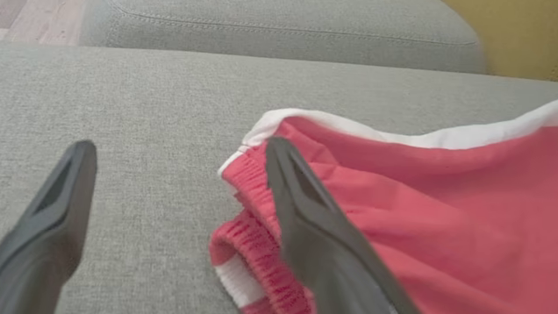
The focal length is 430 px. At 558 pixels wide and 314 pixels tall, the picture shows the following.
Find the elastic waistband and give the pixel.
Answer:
[266,289]

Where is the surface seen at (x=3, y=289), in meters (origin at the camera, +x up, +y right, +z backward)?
(-0.021, -0.041, -0.059)

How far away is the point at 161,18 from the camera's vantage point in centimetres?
48.7

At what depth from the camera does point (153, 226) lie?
0.19 metres

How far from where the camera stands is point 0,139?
0.689 ft

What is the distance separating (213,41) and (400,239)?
40.7cm

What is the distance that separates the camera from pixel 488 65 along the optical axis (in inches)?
28.13

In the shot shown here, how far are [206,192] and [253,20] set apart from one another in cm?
36.1

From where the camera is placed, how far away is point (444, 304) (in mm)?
140

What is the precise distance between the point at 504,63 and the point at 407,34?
7.19 inches

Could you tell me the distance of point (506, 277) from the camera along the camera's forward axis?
16.0 cm

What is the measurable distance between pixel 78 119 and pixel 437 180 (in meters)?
0.19

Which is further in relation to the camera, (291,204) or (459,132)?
(459,132)

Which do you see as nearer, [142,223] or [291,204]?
[291,204]

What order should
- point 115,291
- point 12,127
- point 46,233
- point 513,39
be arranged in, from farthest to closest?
1. point 513,39
2. point 12,127
3. point 115,291
4. point 46,233

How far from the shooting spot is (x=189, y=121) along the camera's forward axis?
0.26 m

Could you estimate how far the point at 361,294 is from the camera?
0.239 feet

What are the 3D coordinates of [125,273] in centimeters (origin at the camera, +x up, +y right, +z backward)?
(-4.8, -6.2, -17.1)
